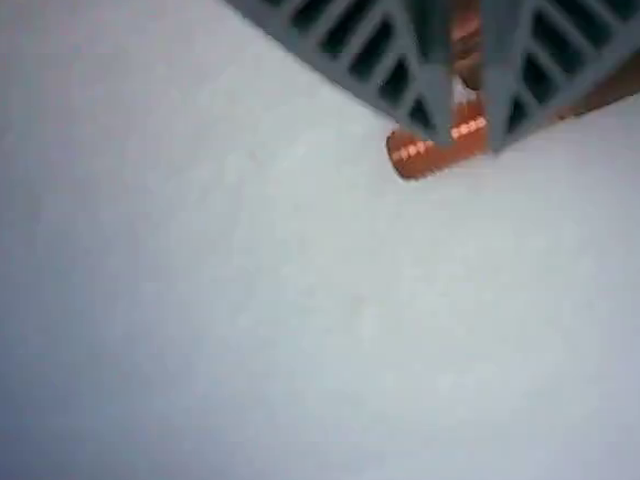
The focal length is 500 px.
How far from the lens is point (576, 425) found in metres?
0.16

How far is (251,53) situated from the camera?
22.4 centimetres

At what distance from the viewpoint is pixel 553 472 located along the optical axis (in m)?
0.15

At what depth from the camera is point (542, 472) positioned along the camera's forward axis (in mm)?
150

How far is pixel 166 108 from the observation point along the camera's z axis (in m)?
0.23

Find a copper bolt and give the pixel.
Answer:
(437, 149)

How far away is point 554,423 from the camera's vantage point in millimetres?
158
